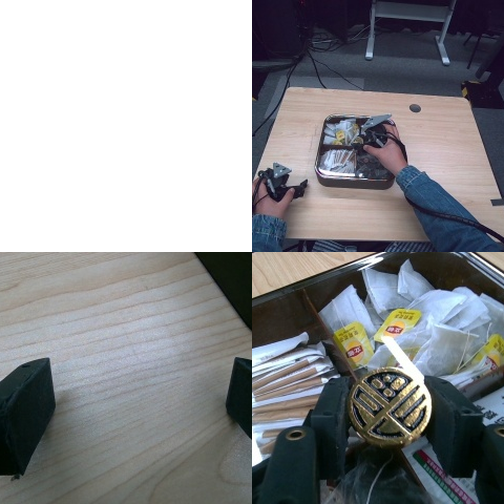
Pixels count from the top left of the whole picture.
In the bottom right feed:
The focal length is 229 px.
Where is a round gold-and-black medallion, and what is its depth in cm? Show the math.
Location: (390, 408)
Opposite edges: (347, 407), (430, 407)
Apparent size = 430 − 347 = 83 px
Physical size ≈ 3.1 cm
Distance from the camera = focal length × physical size ÷ apparent size = 229 × 3.1 ÷ 83 = 8.6 cm
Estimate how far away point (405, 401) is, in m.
0.09
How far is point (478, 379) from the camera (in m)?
0.13
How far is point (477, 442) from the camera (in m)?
0.07
